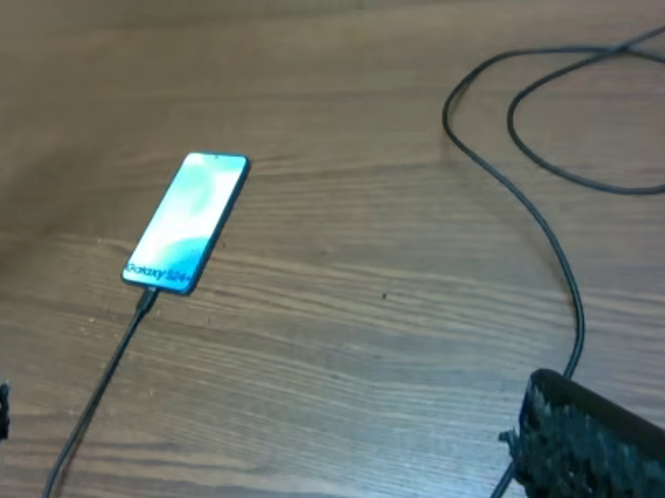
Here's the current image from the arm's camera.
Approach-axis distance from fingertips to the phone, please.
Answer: 353 mm.
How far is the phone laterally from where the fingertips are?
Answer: 87 mm to the left.
